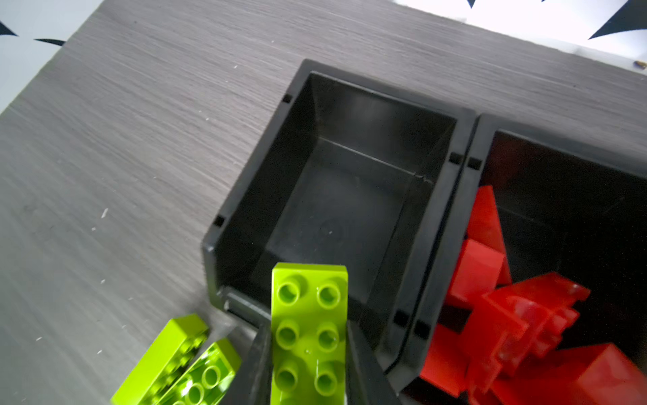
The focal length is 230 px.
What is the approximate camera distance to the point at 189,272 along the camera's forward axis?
21.7 centimetres

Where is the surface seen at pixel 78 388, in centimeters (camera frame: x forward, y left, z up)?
(20.0, 20.9, -15.3)

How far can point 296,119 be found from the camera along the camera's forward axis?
16.7 cm

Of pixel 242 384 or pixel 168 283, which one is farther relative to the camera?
pixel 168 283

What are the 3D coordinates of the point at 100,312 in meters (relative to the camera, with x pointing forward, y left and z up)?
(0.218, 0.205, -0.097)

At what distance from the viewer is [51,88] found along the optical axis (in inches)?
12.72

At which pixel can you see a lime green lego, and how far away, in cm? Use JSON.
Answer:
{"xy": [309, 298], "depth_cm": 8.8}

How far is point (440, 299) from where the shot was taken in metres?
0.107

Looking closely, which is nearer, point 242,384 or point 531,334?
point 242,384

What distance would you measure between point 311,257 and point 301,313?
11.2 centimetres

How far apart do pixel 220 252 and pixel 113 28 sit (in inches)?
16.61

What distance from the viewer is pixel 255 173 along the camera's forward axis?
0.478 feet

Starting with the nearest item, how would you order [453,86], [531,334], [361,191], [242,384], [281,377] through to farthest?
[242,384] < [281,377] < [531,334] < [361,191] < [453,86]

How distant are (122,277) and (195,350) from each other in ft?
0.355

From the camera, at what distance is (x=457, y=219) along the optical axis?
0.382ft

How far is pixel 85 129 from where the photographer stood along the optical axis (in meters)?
0.290

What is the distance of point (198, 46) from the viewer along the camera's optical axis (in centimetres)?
30.7

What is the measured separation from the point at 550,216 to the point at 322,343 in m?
0.201
